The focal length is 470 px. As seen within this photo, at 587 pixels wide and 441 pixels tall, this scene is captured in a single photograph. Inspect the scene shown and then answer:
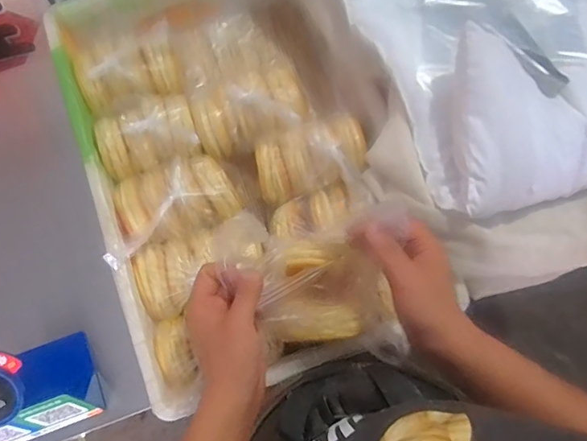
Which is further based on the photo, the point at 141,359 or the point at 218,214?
the point at 218,214

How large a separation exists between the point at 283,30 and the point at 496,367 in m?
0.607

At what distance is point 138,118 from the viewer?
635 millimetres

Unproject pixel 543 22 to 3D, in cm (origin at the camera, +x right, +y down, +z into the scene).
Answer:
(31.7, -25.4, 61.6)

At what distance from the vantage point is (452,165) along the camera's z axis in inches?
21.85

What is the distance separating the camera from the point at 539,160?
1.817 ft

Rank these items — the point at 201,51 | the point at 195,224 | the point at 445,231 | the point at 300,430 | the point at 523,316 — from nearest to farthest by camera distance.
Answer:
1. the point at 300,430
2. the point at 445,231
3. the point at 195,224
4. the point at 201,51
5. the point at 523,316

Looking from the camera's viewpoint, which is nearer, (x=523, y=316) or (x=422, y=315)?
(x=422, y=315)

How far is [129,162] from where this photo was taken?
0.638 meters

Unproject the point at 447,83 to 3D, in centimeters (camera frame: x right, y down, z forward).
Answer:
(17.7, -16.1, 55.5)

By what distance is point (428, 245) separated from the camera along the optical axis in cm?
45.7

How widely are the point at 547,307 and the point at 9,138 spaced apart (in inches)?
62.85

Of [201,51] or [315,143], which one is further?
[201,51]

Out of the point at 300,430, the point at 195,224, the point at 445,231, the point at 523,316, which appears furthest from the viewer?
the point at 523,316

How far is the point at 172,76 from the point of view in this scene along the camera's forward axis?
678mm

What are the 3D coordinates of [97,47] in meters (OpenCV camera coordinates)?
(-0.290, -0.256, 0.656)

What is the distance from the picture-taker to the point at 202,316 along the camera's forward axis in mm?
432

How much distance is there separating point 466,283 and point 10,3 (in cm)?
86.1

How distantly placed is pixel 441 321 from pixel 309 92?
47.9 cm

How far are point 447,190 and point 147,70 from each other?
442 mm

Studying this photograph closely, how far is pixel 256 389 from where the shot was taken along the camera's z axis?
42.1 cm

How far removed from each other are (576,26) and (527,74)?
0.111m

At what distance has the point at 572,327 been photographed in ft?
5.041
